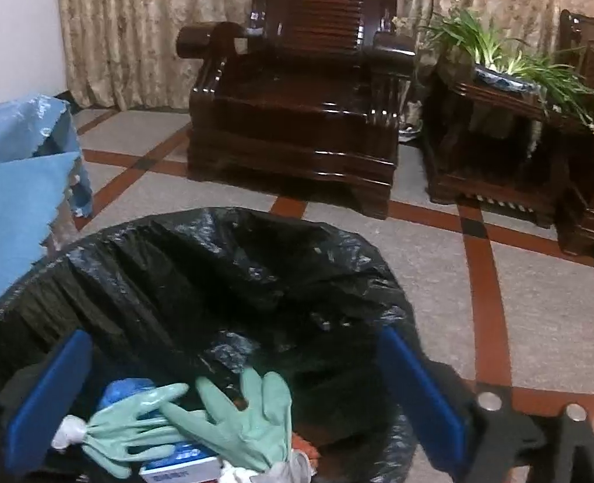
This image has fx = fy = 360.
Of the two, the black-lined trash bin at column 175, row 248 and point column 231, row 448, the farther is the black-lined trash bin at column 175, row 248.
Point column 164, row 197 appears at a camera distance of 1.32 metres.
Measured from the camera, point column 427, row 77 is 1.57 metres away.
The straight-line distance between the black-lined trash bin at column 175, row 248 and point column 231, row 448 is 0.19 metres.
In this image, the depth of point column 11, row 31 is roughly 1.44 metres.
The camera is separated from point column 190, row 198 by 1.32 metres.
From the lens, point column 222, row 119 is about 1.24 metres away.
The distance from the camera to point column 0, row 254 is 0.31 metres.
